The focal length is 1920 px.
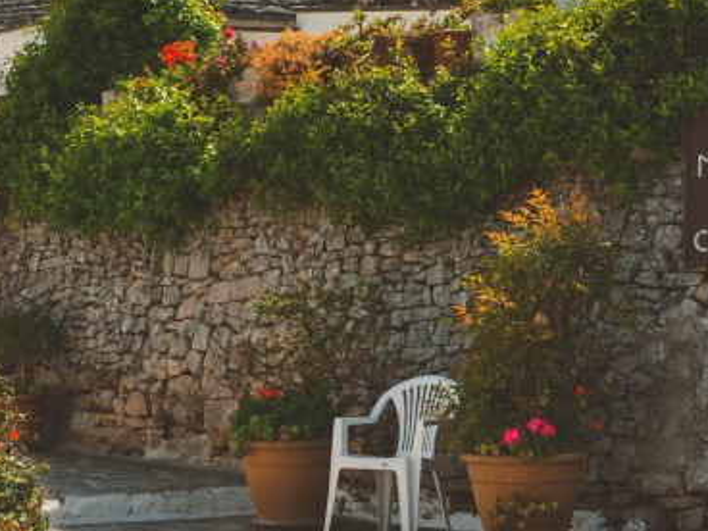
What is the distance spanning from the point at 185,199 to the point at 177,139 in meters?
0.47

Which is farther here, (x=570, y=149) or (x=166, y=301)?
(x=166, y=301)

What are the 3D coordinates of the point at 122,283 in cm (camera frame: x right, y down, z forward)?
(-190, 15, 1563)

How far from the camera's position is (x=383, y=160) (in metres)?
12.9

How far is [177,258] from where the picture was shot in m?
15.1

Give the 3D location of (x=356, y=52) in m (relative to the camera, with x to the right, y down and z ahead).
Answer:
(0.02, -1.53, 13.80)

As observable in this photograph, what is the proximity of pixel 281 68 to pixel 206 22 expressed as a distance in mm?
3538

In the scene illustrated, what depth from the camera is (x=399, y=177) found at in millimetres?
12760

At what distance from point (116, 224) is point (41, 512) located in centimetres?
774

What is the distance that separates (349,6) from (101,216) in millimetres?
4592

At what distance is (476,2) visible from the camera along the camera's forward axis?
1428cm

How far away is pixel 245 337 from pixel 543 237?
11.6ft

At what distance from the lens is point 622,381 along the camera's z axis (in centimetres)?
1148

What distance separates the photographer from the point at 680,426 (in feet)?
36.9

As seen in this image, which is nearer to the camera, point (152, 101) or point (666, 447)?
point (666, 447)

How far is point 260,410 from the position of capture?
40.7ft

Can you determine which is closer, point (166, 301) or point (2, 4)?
point (166, 301)

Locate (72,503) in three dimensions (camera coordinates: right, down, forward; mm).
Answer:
(-1838, 1551, 12477)

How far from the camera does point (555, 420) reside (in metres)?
11.0

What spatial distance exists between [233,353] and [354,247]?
139cm

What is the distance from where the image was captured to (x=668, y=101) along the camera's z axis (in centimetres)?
1140

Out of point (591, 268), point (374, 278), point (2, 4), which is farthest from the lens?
point (2, 4)

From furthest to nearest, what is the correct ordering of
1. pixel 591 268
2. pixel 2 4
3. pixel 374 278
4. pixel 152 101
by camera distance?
pixel 2 4, pixel 152 101, pixel 374 278, pixel 591 268
